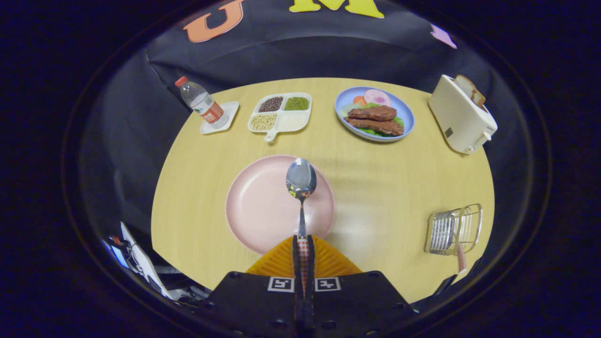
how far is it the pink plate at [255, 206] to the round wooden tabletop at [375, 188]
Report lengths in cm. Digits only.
24.1

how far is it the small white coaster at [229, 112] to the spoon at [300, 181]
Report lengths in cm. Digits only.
41.0

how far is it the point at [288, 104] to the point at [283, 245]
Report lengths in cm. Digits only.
38.9

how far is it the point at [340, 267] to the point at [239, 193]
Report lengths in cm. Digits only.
26.5

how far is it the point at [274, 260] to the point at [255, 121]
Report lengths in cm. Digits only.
37.9

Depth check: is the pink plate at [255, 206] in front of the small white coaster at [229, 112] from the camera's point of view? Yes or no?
Yes

